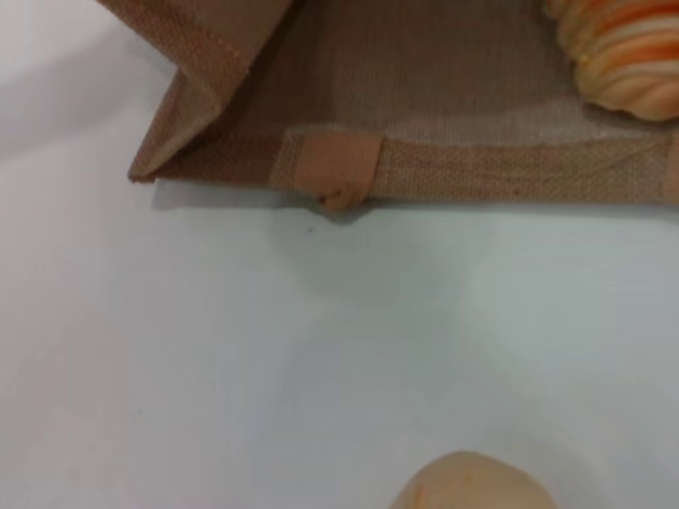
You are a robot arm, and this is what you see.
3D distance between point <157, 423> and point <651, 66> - 10.0 inches
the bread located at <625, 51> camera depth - 11.0 inches
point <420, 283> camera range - 11.2 inches
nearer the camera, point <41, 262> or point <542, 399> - point <542, 399>
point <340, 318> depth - 11.1 inches
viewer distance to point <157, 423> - 10.9 inches
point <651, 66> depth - 10.8 inches
